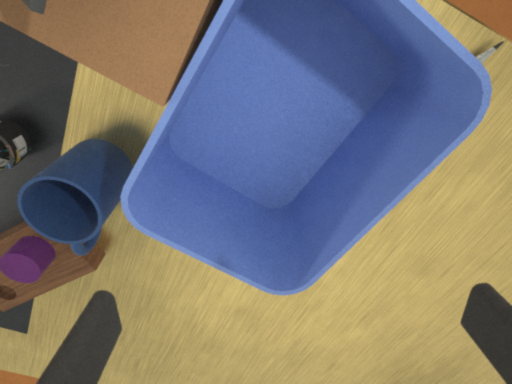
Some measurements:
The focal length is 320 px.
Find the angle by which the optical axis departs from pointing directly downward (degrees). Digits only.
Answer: 30
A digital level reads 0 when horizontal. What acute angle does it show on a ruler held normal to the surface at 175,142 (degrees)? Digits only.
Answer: 89
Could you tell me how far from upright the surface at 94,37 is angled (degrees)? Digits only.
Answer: 90
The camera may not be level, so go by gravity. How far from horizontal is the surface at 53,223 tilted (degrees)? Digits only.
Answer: 90
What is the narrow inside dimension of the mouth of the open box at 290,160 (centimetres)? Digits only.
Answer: 15.0
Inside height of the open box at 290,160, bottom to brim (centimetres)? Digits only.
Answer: 12.3
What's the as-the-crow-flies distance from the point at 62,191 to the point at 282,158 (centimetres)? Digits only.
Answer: 22.5
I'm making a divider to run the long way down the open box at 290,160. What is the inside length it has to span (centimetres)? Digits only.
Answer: 19.8
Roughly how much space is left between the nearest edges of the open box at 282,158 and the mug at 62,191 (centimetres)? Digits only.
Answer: 4.5
